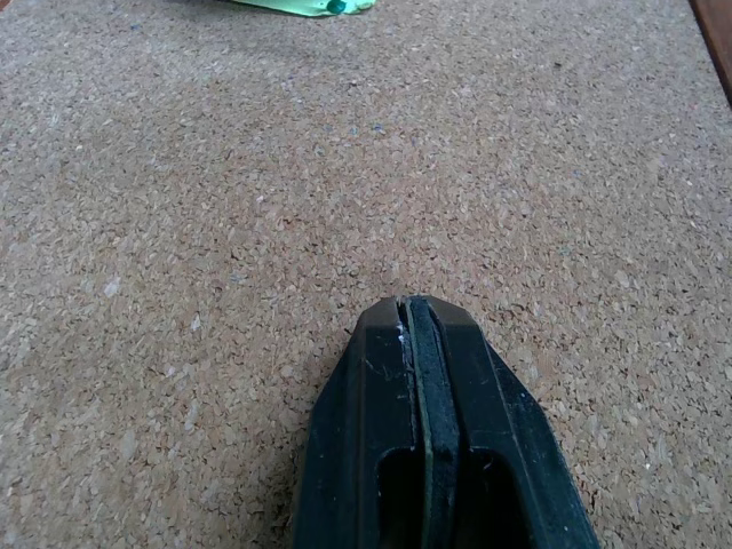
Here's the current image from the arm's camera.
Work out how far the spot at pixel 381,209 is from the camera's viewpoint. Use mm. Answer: 124mm
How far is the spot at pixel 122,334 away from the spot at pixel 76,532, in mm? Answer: 41mm
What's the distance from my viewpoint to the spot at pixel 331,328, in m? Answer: 0.106m
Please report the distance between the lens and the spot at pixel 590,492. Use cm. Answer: 9.0cm
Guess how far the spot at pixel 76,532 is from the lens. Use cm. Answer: 8.5cm
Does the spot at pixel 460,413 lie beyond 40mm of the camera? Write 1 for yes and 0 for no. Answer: 1
